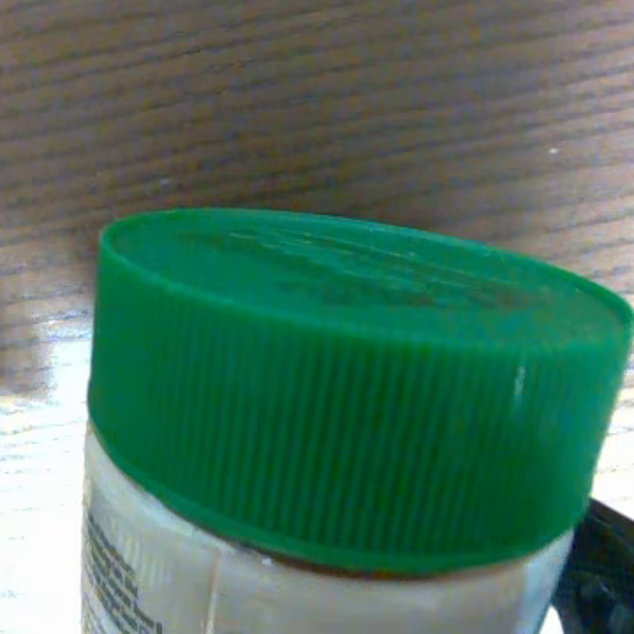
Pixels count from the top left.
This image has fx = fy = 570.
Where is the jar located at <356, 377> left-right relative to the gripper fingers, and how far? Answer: 10 millimetres right.
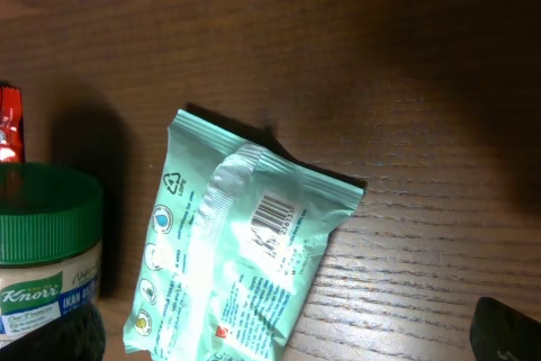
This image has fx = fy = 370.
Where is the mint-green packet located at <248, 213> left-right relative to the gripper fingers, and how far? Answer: 13 millimetres left.
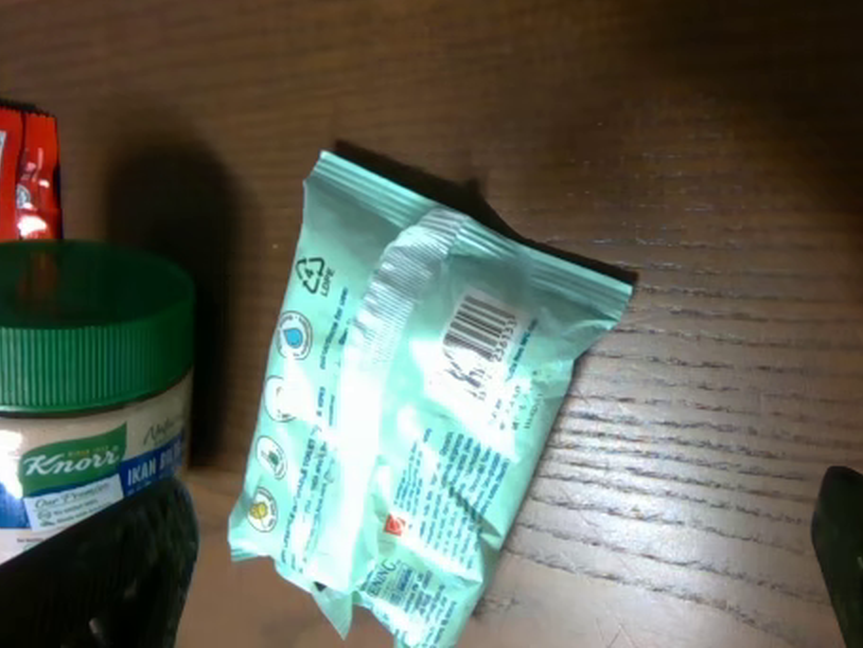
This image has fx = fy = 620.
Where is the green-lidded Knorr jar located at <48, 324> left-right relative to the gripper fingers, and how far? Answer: 107 millimetres left.
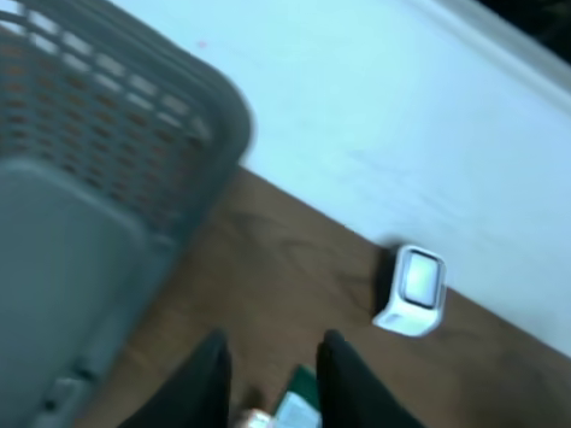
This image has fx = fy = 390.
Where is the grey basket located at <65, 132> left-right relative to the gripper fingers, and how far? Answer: 238 millimetres left.
